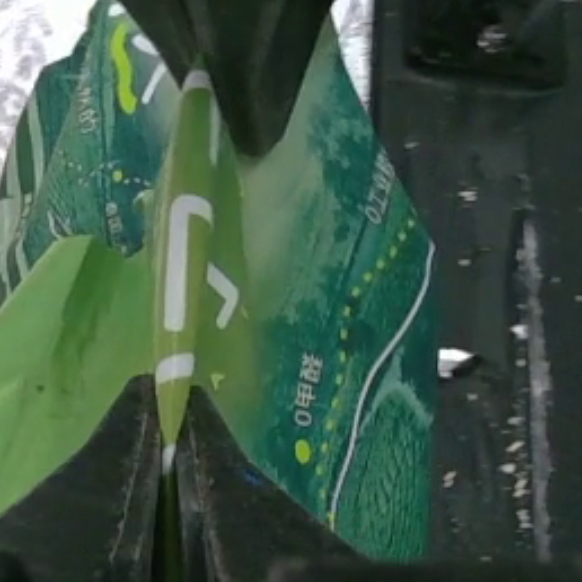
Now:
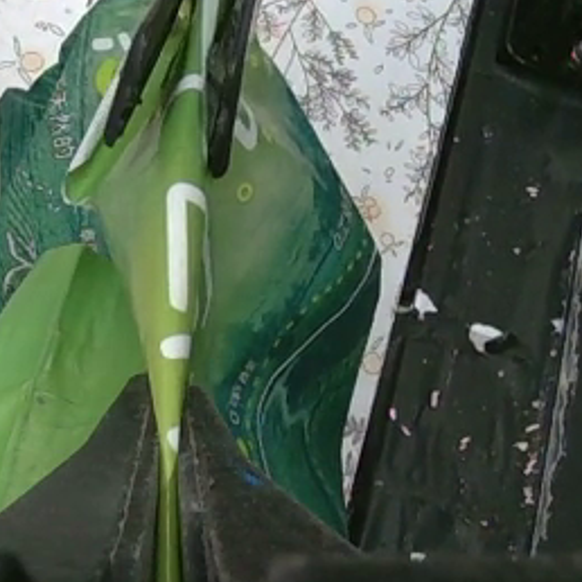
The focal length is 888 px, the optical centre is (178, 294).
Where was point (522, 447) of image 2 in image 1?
[508, 469]
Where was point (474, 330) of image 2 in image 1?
[441, 357]
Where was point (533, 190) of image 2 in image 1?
[469, 194]
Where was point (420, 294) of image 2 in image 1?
hidden
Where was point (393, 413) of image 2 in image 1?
hidden
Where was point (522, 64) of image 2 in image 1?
[430, 63]
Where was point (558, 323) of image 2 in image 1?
[519, 330]
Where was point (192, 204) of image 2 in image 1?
moved
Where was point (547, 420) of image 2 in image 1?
[527, 436]
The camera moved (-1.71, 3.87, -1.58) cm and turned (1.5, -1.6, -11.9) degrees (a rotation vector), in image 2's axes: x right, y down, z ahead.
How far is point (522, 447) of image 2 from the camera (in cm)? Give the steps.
Match in image 1: (508, 469)
Lens distortion: small
With the camera's turn undone = (508, 469) rotated by (-1.5, 1.6, 11.9) degrees = (492, 563)
Parallax in y = 563 - 447 = 116 px
Pixels from centre = 563 - 294 = 269 px
Depth = (focal length × move down - pixels from centre × move ahead) / parallax = (888 × 3.87 - 269 × (-1.58)) / 116 = (3436.56 - (-425.02)) / 116 = 3861.58 / 116 = 33.3 cm
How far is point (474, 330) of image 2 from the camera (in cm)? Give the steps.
Match in image 1: (441, 357)
Lens distortion: small
With the camera's turn undone = (441, 357) rotated by (-1.5, 1.6, 11.9) degrees = (448, 437)
Parallax in y = 437 - 330 = 107 px
Pixels from centre = 437 - 294 = 143 px
Depth = (focal length × move down - pixels from centre × move ahead) / parallax = (888 × 3.87 - 143 × (-1.58)) / 107 = (3436.56 - (-225.94)) / 107 = 3662.5 / 107 = 34.2 cm
